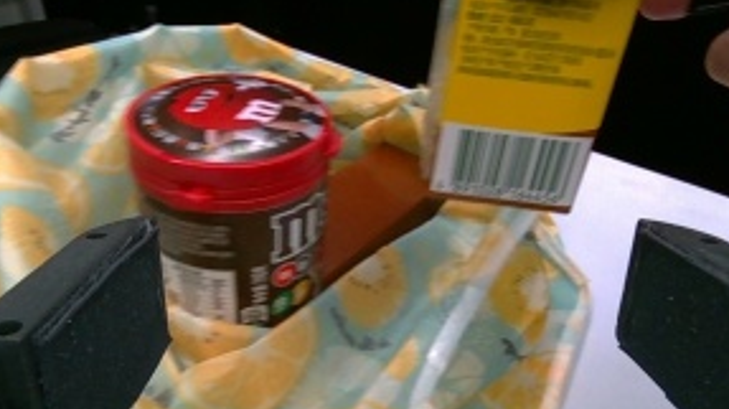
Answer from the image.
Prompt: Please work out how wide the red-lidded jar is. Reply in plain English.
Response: That'd be about 5.5 cm.

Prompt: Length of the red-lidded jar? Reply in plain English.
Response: My estimate is 8.4 cm.

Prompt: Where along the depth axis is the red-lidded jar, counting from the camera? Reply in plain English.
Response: The depth is 16.0 cm.

